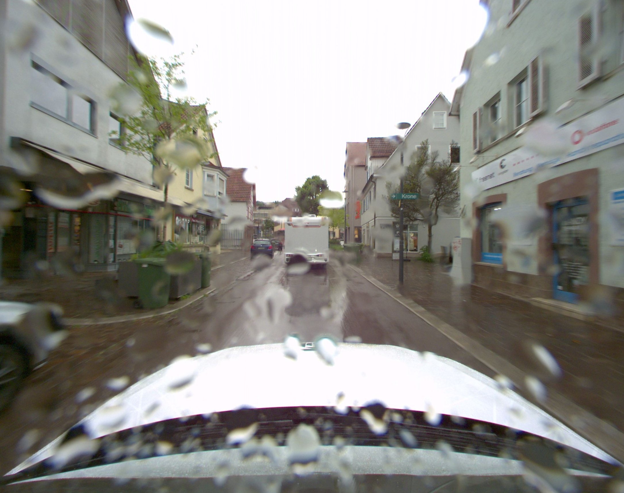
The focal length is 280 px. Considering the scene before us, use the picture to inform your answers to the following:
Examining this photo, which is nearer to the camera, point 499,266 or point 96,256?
point 499,266

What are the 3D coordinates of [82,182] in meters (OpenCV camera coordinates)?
(-7.49, -2.07, 8.89)

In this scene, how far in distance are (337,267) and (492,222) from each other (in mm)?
7036

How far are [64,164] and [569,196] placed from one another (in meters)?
12.8

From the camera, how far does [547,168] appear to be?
5973 millimetres

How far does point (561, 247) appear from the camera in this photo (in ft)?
19.5

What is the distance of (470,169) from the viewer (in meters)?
9.29

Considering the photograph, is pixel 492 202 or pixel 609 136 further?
pixel 492 202

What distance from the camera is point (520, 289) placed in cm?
688

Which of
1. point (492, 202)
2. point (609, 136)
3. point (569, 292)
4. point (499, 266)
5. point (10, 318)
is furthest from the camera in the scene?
point (492, 202)

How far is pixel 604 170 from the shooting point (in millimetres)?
4727

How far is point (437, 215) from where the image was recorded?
17.8m

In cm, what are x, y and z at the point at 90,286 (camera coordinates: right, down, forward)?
(-627, 112, 782)

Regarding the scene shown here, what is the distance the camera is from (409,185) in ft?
56.0

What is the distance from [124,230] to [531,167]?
14466 mm

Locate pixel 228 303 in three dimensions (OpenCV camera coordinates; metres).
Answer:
(-2.04, 1.36, 6.80)

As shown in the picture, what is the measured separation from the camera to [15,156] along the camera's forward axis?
683 centimetres

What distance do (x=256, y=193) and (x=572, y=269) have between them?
1516 inches

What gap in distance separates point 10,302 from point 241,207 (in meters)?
31.8

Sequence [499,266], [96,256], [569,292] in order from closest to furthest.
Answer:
[569,292] → [499,266] → [96,256]

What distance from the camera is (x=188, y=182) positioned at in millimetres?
17238

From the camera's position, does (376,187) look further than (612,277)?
Yes

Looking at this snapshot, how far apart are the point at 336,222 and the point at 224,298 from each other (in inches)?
951
